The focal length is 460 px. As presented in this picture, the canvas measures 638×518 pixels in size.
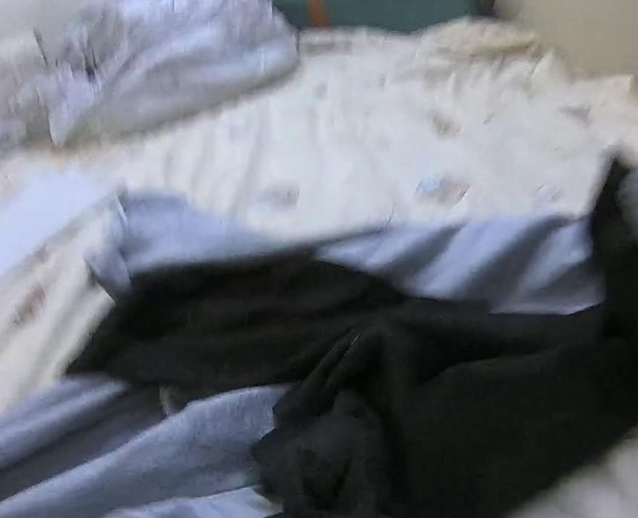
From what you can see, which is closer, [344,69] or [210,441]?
[210,441]

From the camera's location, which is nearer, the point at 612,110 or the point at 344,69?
the point at 612,110

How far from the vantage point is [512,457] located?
178mm

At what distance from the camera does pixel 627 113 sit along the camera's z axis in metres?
0.60

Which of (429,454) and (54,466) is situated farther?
(54,466)

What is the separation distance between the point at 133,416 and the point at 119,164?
0.61m

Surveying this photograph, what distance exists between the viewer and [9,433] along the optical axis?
22.4cm

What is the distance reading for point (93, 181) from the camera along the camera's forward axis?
26.44 inches

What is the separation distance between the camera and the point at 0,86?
1.18 m

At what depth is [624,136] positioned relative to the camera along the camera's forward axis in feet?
1.75

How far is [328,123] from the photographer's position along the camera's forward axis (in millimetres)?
684

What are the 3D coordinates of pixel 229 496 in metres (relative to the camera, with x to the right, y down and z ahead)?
(-0.044, 0.114, 0.199)

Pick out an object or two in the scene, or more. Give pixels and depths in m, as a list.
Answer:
- black garment (395, 369): 0.199 m

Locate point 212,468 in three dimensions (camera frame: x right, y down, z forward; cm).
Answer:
(-5.6, 10.5, 21.4)

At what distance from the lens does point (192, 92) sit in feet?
3.01

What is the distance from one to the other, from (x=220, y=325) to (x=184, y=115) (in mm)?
758

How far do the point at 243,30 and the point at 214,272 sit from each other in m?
0.95

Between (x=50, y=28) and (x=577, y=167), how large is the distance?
1.73 meters
